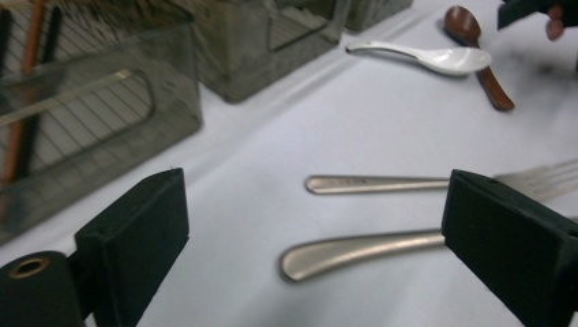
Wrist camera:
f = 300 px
**How far off is the knife at x=361, y=248 from whoever took this picture?**
~161 mm.

**Any idea how far the fork at x=409, y=184 is from the knife at x=361, y=248?**
~61 mm.

**Does the camera see the fork at x=409, y=184 at a greater distance than pixel x=361, y=279? Answer yes or no.**
Yes.

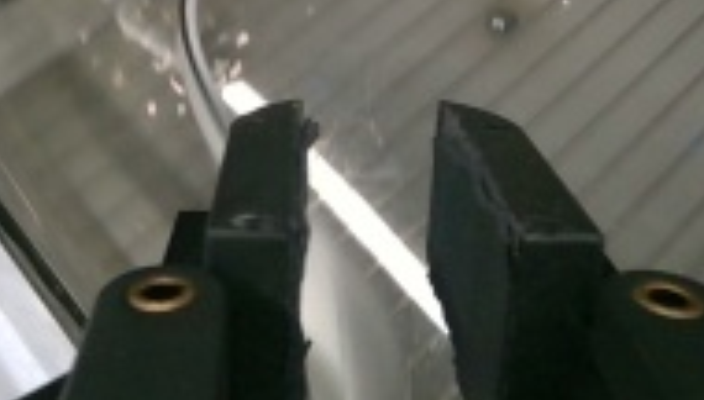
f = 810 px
**How far off is pixel x=402, y=20 from whoever took this picture?**
~214 mm.

**Any idea how far pixel x=16, y=187 is from pixel x=24, y=112?**
~21 mm.

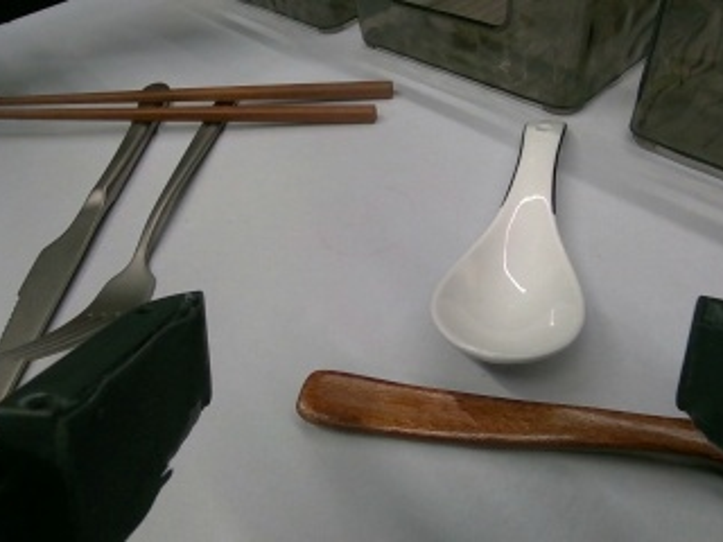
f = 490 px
**How far off is the white spoon at x=511, y=272 from whoever took this picture?**
~150 mm.

**Any idea how far pixel x=267, y=421 is from the white spoon at x=511, y=272?**
~86 mm.

